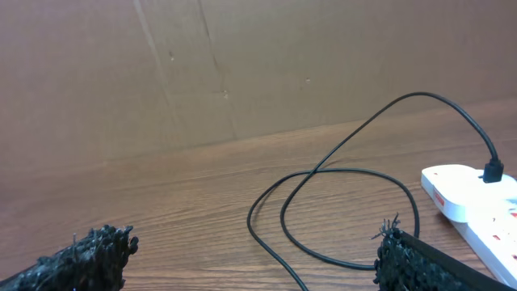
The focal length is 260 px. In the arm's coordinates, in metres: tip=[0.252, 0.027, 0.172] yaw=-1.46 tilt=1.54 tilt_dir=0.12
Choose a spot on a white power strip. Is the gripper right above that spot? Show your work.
White power strip: at (474, 202)
Going straight down, the gripper lands: below the picture
Error right in the picture ≈ 0.187 m
Error up in the picture ≈ 0.134 m
Picture right, in the arm's axes = (cos(yaw), sin(yaw)) = (cos(-1.46), sin(-1.46)) = (0.111, -0.994)
Picture up, in the arm's axes = (-sin(yaw), cos(yaw)) = (0.994, 0.111)
Move = error right × picture right + error up × picture up = 0.187 × (0.111, -0.994) + 0.134 × (0.994, 0.111) = (0.154, -0.171) m
Goal = tip + move = (0.252, 0.027) + (0.154, -0.171) = (0.406, -0.144) m
Distance to move = √(0.154² + (-0.171)²) = 0.230 m
Lined up (within 0.02 m)? 0.230 ≥ 0.02, so no
